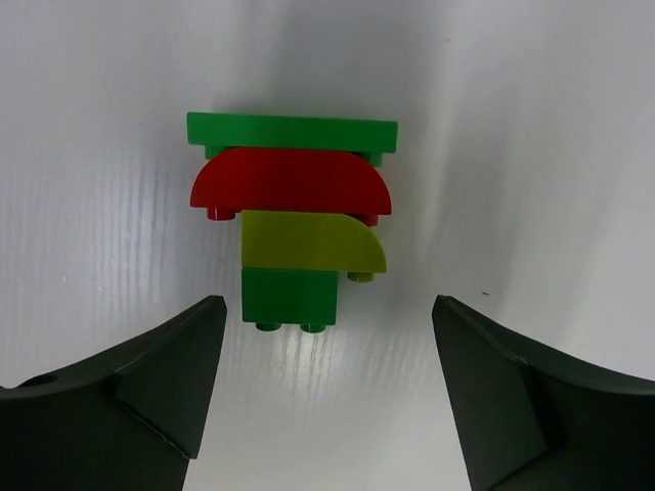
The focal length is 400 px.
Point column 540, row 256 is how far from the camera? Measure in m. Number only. 0.163
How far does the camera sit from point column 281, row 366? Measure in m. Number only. 0.173
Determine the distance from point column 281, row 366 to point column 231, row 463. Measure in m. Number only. 0.056
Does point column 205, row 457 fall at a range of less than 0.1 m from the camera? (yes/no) no
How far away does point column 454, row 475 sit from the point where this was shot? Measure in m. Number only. 0.188
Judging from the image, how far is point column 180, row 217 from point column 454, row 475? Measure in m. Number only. 0.169
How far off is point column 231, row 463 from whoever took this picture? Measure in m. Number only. 0.185
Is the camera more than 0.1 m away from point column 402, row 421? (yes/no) yes
